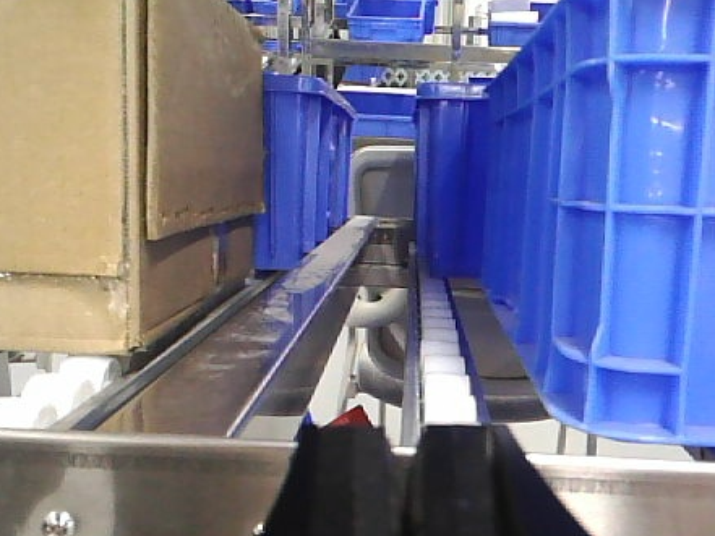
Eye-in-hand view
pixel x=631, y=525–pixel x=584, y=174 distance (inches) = 5
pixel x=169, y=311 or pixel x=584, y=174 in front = pixel x=584, y=174
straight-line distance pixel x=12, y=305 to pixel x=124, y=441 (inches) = 7
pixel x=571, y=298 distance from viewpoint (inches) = 12
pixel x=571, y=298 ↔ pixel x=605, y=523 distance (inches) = 4
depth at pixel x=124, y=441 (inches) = 9
